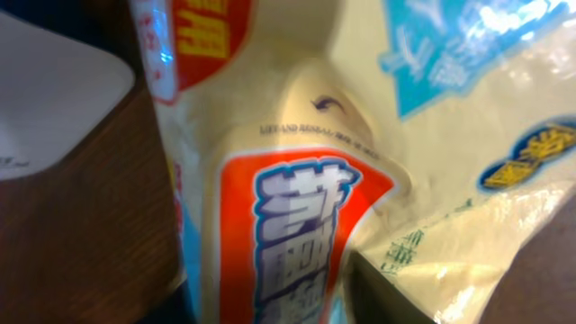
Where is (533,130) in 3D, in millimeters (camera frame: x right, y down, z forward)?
(70, -8, 81)

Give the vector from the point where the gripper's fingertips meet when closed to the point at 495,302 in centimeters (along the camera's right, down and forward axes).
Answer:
(7.2, 1.4, 0.4)

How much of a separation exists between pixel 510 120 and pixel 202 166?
86 mm

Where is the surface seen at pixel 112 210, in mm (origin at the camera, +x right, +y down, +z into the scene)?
(-86, 24, 144)

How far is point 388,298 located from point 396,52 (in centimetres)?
6.8

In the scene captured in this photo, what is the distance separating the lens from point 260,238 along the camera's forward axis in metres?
0.062

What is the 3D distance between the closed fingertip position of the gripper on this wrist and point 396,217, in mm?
40

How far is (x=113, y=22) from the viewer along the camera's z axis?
0.123 m

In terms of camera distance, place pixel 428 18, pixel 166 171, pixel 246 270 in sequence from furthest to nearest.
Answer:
pixel 166 171, pixel 428 18, pixel 246 270

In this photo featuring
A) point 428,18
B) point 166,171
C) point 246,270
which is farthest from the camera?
point 166,171

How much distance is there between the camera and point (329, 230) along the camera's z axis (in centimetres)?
7.4

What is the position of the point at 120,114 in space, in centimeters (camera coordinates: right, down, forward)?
(-7.5, -2.1, 13.2)

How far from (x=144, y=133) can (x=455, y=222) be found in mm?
127

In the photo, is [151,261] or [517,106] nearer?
[517,106]

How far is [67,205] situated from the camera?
0.502ft

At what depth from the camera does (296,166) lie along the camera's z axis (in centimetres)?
6.3

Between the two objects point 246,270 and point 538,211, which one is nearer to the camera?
point 246,270

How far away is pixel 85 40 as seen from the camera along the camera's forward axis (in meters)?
0.097

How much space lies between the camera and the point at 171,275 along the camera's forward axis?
140 mm

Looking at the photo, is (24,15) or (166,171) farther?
(166,171)

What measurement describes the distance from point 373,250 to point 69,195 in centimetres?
15.3

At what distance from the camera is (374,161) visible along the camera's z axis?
0.294 ft

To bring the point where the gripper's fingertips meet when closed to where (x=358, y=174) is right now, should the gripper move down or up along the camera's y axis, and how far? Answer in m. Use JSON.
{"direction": "up", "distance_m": 0.031}

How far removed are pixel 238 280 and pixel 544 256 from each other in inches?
3.83

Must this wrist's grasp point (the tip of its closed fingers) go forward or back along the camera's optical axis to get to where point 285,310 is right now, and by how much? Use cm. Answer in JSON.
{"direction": "back", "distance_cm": 2.2}

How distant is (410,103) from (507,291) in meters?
0.071

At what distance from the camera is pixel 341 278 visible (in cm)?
8.6
